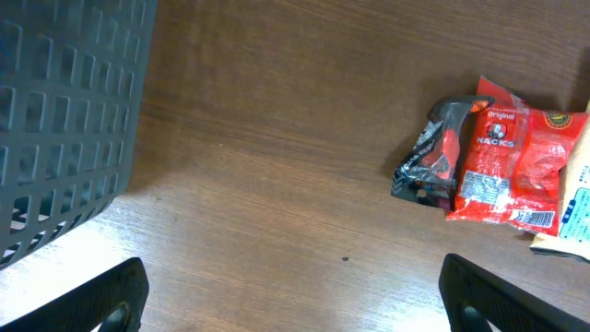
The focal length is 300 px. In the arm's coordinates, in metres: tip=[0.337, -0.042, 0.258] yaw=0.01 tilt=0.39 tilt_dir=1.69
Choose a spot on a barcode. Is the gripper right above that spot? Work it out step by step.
Barcode: pixel (536, 218)
Where the gripper would land: (304, 180)
Error right in the image ≈ 0.253 m
Error up in the image ≈ -0.034 m
Image right, in the arm's axes = (cos(yaw), sin(yaw)) = (cos(0.01), sin(0.01)) = (1.000, 0.010)
Image up, in the arm's axes = (-sin(yaw), cos(yaw)) = (-0.010, 1.000)
Move = error right × image right + error up × image up = 0.253 × (1.000, 0.010) + (-0.034) × (-0.010, 1.000) = (0.253, -0.031) m
New position = tip + move = (0.337, -0.042) + (0.253, -0.031) = (0.590, -0.073) m
Distance to move = √(0.253² + (-0.031)²) = 0.255 m
Lined up (within 0.02 m)? 0.255 ≥ 0.02, so no
